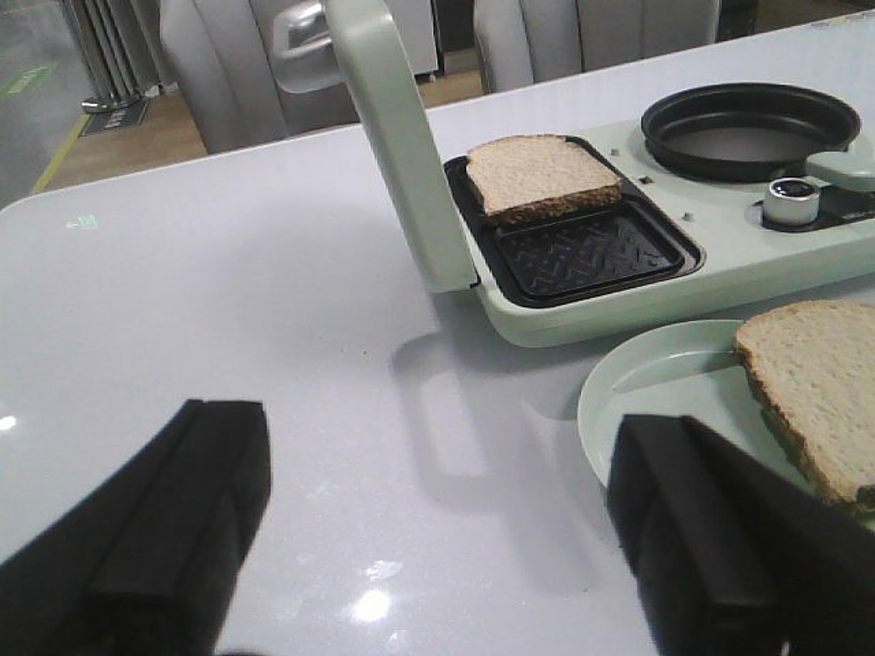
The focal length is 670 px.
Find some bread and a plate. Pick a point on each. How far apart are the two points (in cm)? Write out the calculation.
Bread: at (539, 176), depth ≈ 53.7 cm
Plate: at (676, 369), depth ≈ 43.5 cm
Difference in the image plane ≈ 16.1 cm
Depth difference = 53.7 - 43.5 = 10.2 cm
Straight-line distance = √(difference in the image plane² + depth difference²) = √(16.1² + 10.2²) = 19.1 cm
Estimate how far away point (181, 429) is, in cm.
9.6
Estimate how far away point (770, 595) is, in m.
0.073
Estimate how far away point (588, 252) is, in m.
0.475
